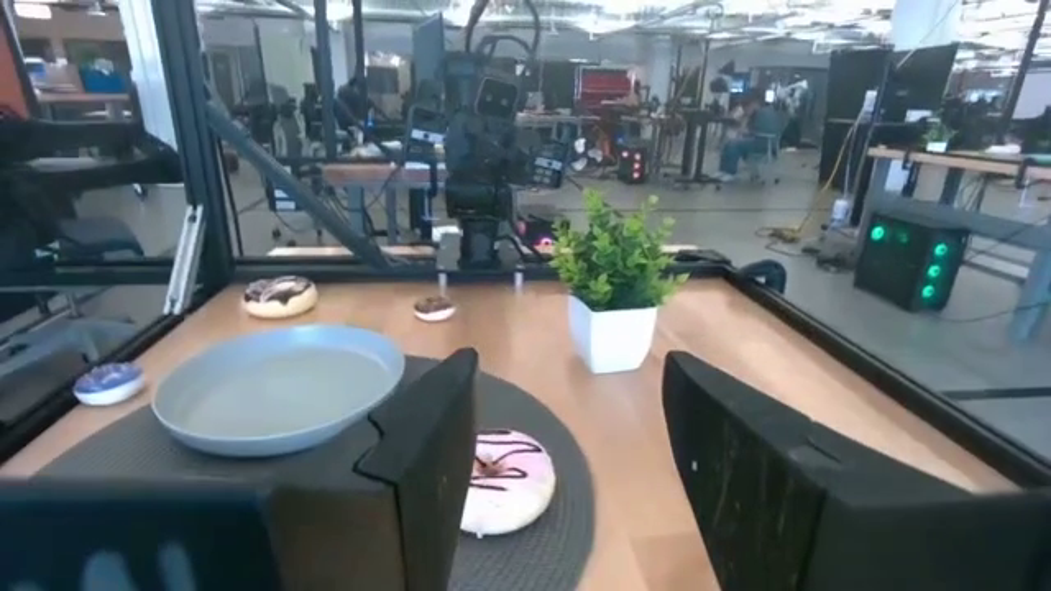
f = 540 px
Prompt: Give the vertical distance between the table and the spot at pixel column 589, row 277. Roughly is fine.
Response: approximately 9 cm

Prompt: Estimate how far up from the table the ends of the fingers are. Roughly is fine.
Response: approximately 19 cm

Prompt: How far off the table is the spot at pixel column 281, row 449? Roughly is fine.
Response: approximately 2 cm

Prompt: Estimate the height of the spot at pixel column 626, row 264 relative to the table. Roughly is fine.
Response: approximately 11 cm

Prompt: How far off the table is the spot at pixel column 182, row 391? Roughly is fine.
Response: approximately 2 cm

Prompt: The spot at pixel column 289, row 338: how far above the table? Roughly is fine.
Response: approximately 2 cm

